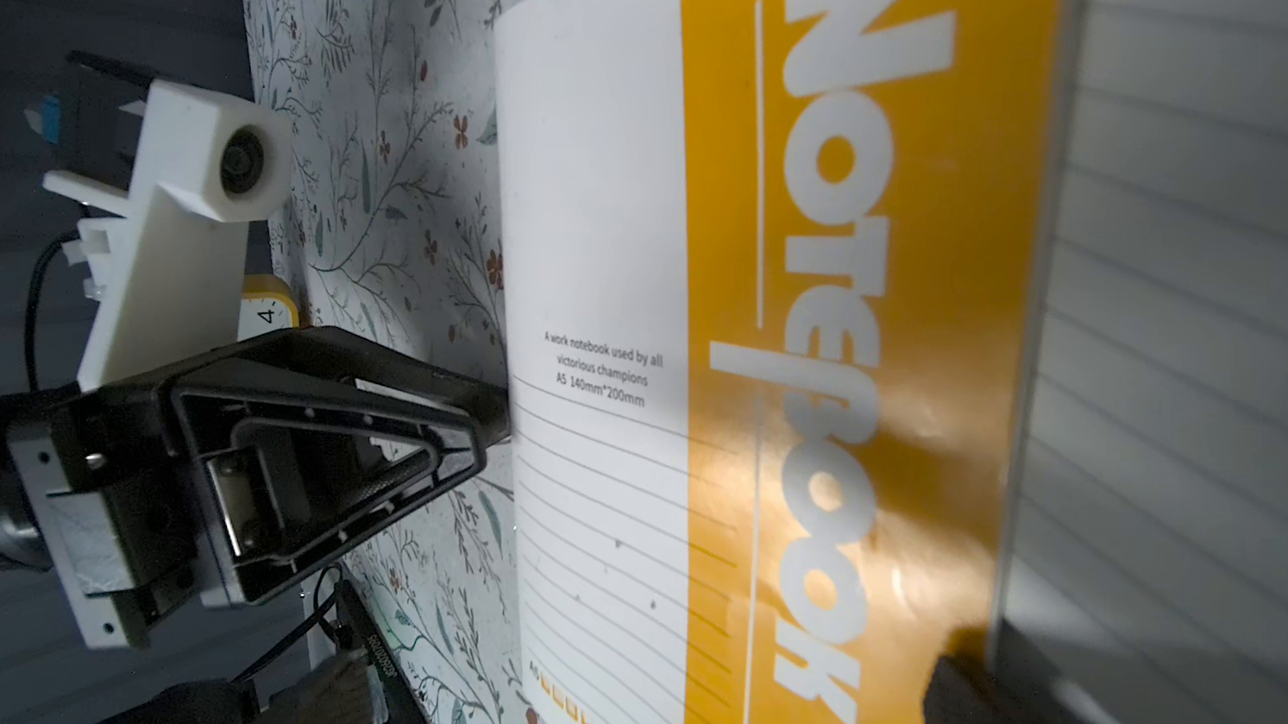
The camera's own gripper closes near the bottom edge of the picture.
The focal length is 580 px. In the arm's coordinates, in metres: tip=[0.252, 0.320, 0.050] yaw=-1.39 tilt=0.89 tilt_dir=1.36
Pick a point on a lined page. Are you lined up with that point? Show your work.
Lined page: at (1287, 294)
Spot straight below the gripper: (796, 596)
Error right in the picture ≈ 0.062 m
Error up in the picture ≈ 0.062 m
Picture right, in the arm's axes = (cos(yaw), sin(yaw)) = (cos(-1.39), sin(-1.39)) = (0.180, -0.984)
Picture up, in the arm's axes = (-sin(yaw), cos(yaw)) = (0.984, 0.180)
Move = error right × picture right + error up × picture up = 0.062 × (0.180, -0.984) + 0.062 × (0.984, 0.180) = (0.072, -0.050) m
Target = tip + move = (0.252, 0.320) + (0.072, -0.050) = (0.324, 0.270) m
Length of the move = √(0.072² + (-0.050)²) = 0.088 m
Lined up (within 0.02 m)? 0.088 ≥ 0.02, so no
